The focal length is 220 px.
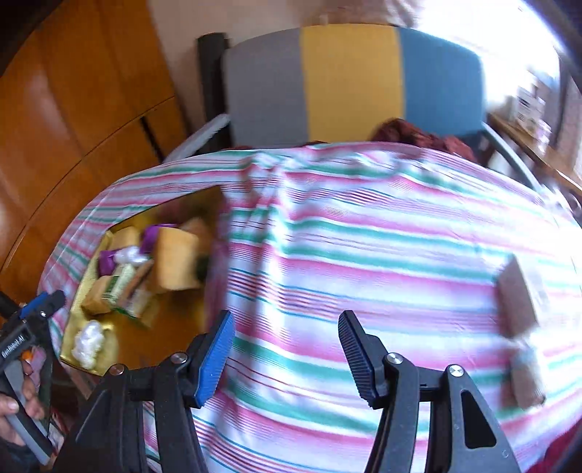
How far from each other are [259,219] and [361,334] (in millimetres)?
249

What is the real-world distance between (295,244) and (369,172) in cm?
18.6

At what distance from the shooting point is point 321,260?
0.854 feet

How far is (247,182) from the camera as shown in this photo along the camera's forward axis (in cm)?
38.7

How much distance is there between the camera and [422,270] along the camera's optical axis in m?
0.230

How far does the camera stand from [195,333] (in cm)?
23.0

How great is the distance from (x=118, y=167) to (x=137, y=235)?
82.5cm

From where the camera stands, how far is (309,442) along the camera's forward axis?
0.139 metres

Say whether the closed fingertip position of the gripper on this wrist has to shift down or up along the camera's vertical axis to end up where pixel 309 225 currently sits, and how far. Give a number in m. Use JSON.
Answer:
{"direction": "up", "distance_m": 0.074}

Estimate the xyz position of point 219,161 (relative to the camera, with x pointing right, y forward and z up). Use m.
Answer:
(-0.154, 0.467, 0.213)

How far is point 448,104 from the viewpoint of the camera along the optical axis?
525 millimetres

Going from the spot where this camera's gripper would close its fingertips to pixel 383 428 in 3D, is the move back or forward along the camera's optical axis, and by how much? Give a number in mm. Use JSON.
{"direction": "back", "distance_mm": 86}

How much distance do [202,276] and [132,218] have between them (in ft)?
0.692

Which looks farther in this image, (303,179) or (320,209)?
(303,179)

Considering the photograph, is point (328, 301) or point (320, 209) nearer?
point (328, 301)

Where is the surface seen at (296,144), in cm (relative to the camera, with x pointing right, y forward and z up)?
(4.5, 87.7, 46.6)

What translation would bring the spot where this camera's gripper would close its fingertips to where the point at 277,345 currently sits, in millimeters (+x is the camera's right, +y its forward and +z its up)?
(-9, 67, -49)

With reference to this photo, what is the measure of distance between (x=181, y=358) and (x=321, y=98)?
3.011 ft

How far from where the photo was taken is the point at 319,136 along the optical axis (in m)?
0.820

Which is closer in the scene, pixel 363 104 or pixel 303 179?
pixel 303 179

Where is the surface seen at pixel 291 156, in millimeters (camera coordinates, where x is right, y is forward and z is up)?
(12, 474, 220)

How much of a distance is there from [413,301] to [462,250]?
11.9 cm

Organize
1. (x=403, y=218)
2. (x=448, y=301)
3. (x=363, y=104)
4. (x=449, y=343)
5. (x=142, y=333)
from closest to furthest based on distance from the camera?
(x=449, y=343) → (x=448, y=301) → (x=142, y=333) → (x=403, y=218) → (x=363, y=104)

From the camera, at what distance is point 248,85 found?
749 mm

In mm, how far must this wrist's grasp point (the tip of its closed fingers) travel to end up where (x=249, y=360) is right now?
99

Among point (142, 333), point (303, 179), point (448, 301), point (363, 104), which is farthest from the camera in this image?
point (363, 104)

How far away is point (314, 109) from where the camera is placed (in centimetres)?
74.6
